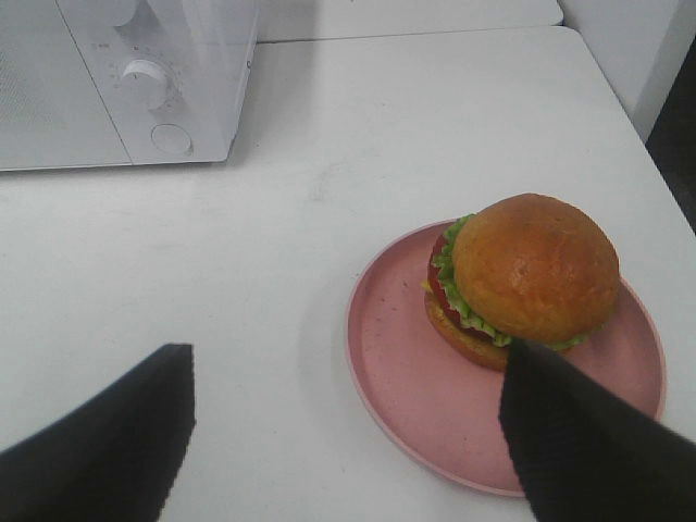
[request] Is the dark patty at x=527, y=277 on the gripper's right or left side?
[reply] right
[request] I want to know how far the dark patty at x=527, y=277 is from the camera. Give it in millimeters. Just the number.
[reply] 315
